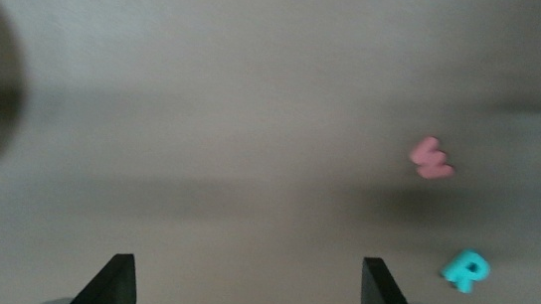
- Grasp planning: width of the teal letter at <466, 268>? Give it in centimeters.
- 3.4 centimeters, roughly.
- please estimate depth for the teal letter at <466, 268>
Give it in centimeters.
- Its depth is about 33.3 centimeters.
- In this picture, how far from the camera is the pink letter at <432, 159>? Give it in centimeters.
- I'd estimate 32.0 centimeters.
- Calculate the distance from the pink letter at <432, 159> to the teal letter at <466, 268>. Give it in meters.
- Approximately 0.104 meters.
